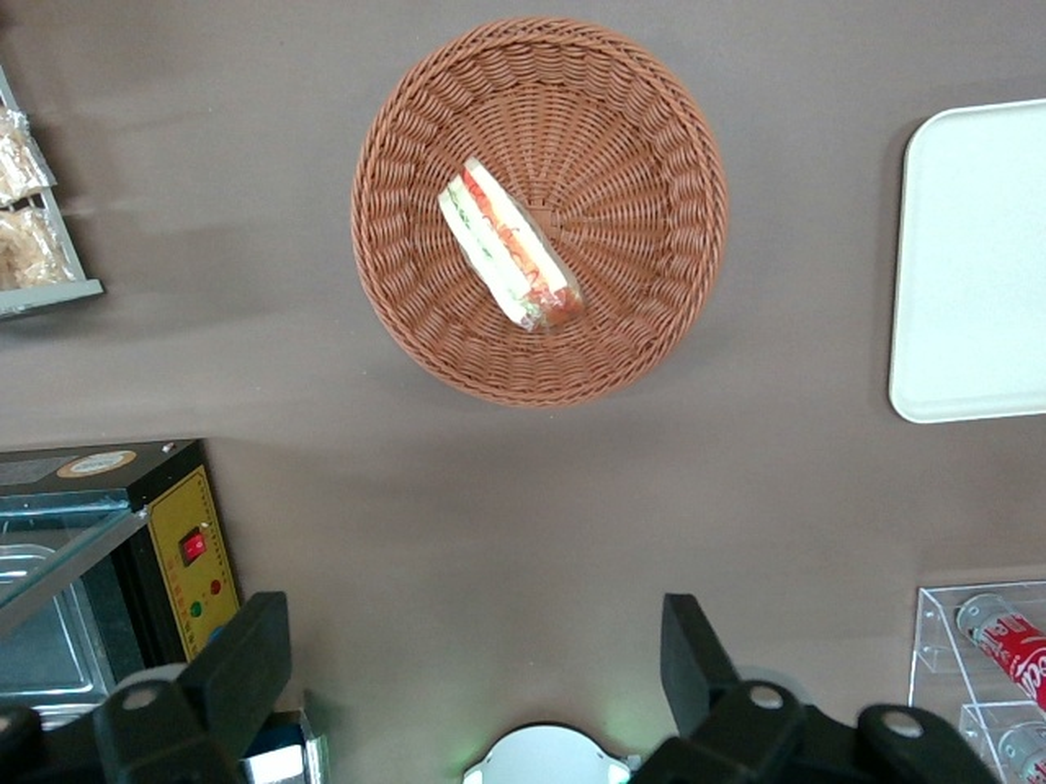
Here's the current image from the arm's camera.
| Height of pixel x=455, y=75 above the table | 3.6 cm |
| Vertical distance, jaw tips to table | 42.3 cm |
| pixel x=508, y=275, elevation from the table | 11.2 cm |
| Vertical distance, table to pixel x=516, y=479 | 0.0 cm |
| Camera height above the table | 56.4 cm |
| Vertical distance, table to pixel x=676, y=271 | 2.8 cm |
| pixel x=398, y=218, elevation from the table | 2.0 cm |
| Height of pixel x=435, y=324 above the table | 2.4 cm |
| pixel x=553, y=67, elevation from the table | 2.5 cm |
